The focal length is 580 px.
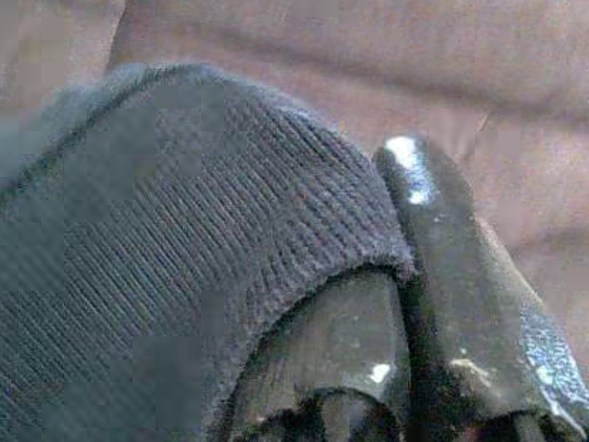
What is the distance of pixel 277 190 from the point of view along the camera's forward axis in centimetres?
6.9

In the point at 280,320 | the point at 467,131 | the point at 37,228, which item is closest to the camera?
the point at 280,320

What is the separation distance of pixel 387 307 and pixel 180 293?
0.028m

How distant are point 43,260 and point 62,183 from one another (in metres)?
0.011

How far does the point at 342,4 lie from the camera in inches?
33.76

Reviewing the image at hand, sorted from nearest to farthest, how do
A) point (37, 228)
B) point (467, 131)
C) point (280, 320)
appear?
point (280, 320) → point (37, 228) → point (467, 131)

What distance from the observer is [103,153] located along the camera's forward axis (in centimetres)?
8.4

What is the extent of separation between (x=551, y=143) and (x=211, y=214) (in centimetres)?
89.5

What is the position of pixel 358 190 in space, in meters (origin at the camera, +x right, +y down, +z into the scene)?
(0.007, -0.003, 0.066)

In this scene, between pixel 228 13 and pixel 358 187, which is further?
pixel 228 13

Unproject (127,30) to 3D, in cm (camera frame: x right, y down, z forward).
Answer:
(-25.6, -29.1, 88.3)

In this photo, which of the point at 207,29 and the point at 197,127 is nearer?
the point at 197,127

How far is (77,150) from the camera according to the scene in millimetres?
83

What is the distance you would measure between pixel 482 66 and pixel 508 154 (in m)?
0.138

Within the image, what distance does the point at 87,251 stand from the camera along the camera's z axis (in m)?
0.080

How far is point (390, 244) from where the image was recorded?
0.202 feet

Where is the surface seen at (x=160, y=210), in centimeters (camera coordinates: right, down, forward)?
(-1.8, -0.1, 7.9)

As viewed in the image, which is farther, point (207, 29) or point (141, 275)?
point (207, 29)

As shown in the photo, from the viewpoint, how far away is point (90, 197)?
0.082 metres

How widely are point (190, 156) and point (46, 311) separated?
0.029 m

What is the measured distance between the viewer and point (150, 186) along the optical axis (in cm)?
8.1

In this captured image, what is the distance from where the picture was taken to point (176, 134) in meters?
0.083

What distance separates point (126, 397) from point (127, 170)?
0.102 feet
